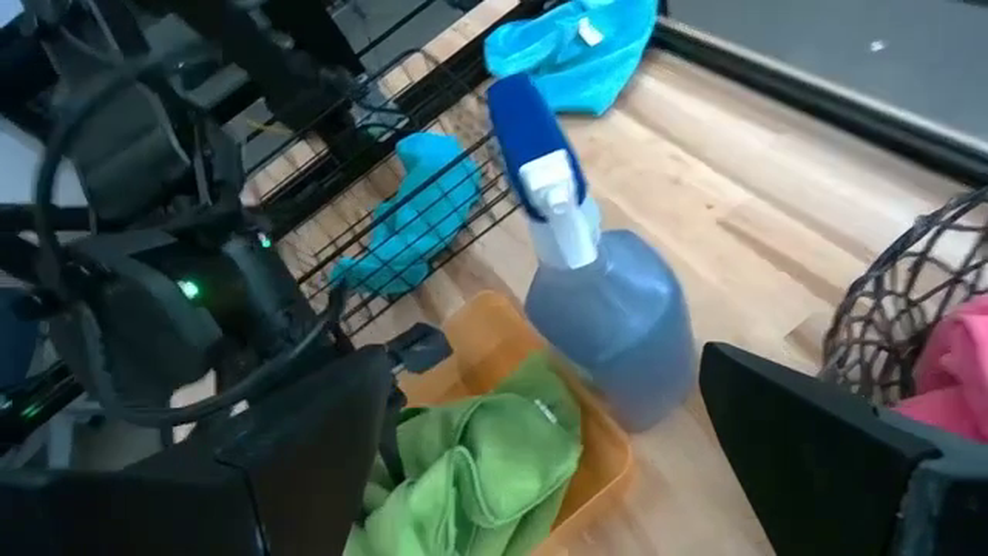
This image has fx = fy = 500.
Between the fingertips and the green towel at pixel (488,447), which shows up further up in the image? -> the fingertips
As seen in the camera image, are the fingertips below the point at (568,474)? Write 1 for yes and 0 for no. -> 0
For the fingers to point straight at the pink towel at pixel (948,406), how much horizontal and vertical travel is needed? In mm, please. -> right by 226mm / down by 101mm
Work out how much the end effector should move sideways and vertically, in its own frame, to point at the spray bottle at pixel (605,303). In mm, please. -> right by 48mm / down by 60mm
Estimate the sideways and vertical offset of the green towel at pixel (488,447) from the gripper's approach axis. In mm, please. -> left by 22mm / down by 172mm
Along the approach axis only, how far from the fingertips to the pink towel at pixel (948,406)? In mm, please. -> 130mm
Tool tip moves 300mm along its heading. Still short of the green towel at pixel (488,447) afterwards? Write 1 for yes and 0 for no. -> 0
